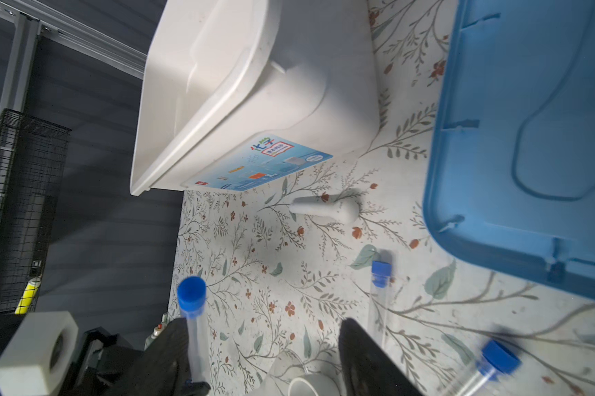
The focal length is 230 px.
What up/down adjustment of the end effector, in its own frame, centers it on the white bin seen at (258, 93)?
Up: 3.1 in.
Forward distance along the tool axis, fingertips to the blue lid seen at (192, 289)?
About 1.2 in.
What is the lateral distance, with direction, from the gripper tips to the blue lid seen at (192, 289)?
Left: 1.5 in.
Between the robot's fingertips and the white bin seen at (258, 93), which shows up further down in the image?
The robot's fingertips.
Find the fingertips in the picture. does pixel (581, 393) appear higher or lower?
Lower.
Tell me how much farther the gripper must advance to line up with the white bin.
About 3.6 in.
